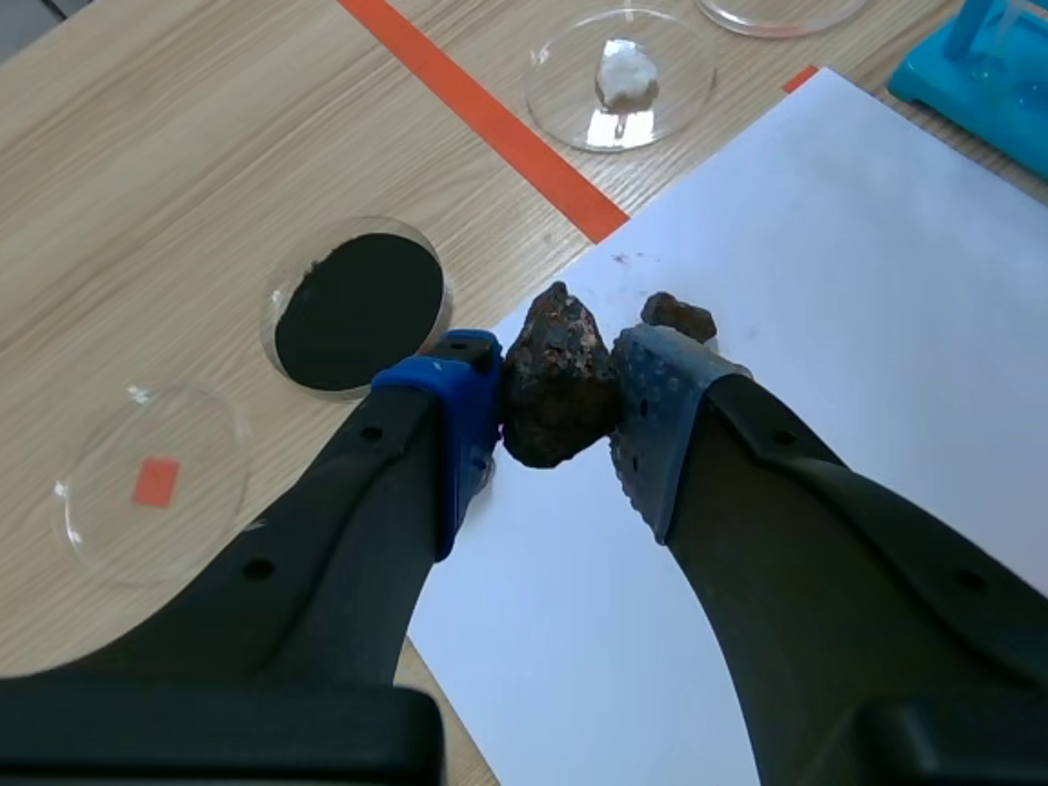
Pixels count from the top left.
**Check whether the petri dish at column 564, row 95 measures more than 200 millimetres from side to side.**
Nope.

